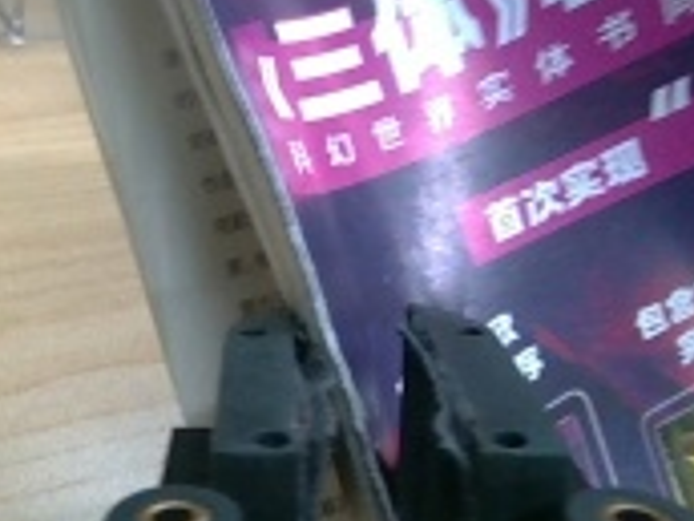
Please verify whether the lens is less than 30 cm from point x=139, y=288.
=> Yep
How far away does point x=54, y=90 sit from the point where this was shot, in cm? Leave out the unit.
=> 28.2
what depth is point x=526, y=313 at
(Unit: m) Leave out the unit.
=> 0.141
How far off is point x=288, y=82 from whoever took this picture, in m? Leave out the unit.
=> 0.142
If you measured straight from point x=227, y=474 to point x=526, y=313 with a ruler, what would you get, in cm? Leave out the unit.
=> 7.8
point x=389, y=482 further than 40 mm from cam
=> Yep
